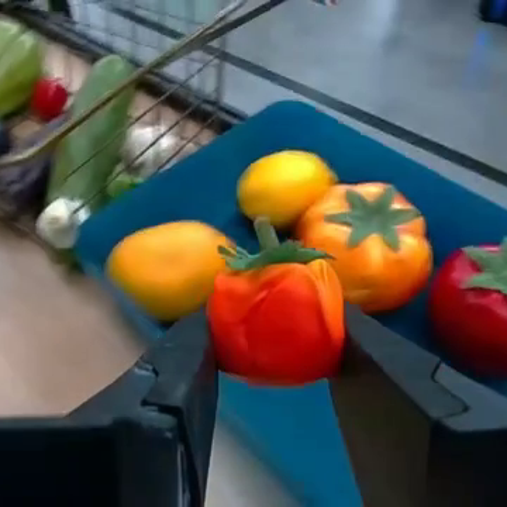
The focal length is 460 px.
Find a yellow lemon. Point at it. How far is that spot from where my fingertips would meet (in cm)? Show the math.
Where the fingertips would meet: pixel (270, 333), depth ≈ 10.9 cm
Yellow lemon: pixel (285, 185), depth ≈ 29.7 cm
Ahead = object depth − fingertip depth = 29.7 − 10.9 = 18.8 cm
Right of the fingertips ≈ 2.8 cm
Down from the fingertips ≈ -6.4 cm
Straight-line distance = √(ahead² + right² + down²) = √(18.8² + 2.8² + (-6.4)²) = 20.1 cm
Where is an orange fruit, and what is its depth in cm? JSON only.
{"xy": [166, 265], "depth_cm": 25.0}
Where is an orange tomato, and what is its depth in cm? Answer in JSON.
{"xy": [373, 244], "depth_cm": 24.7}
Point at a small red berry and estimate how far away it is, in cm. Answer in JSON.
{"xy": [49, 96], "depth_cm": 41.2}
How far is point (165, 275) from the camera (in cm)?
24.9
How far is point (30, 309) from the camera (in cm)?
29.7
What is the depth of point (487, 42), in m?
2.183
